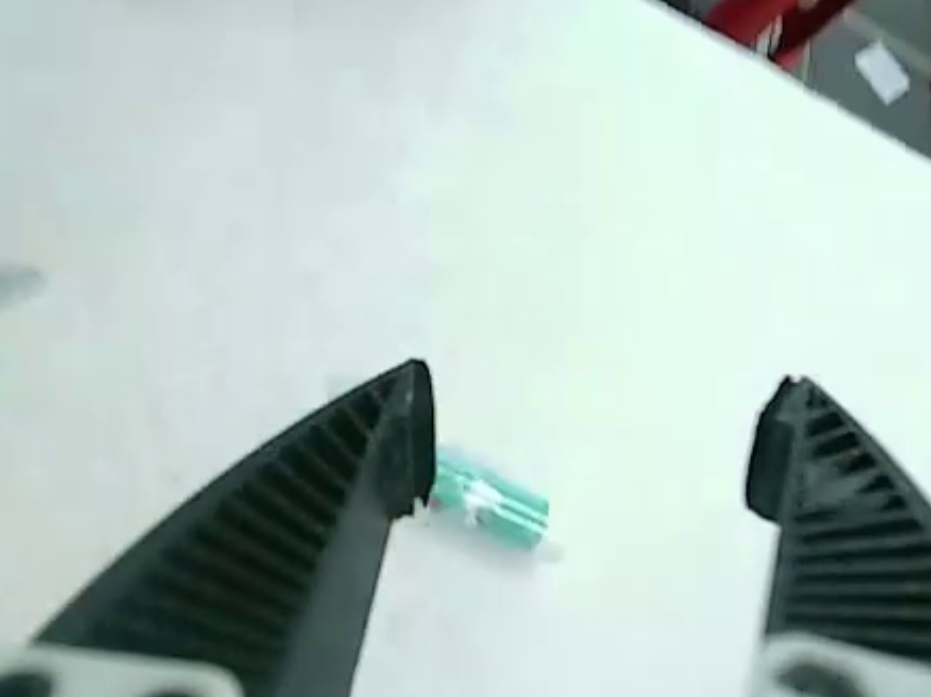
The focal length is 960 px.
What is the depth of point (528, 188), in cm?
39.1
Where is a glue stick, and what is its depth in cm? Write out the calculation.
Position in the image: (489, 504)
Endpoints: (476, 527), (500, 476)
Apparent size = √((500 − 476)² + (527 − 476)²) = 56 px
Real size ≈ 2.0 cm
Distance from the camera = focal length × real size ÷ apparent size = 960 × 2.0 ÷ 56 = 34.3 cm
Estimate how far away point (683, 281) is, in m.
0.405
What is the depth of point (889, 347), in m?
0.444
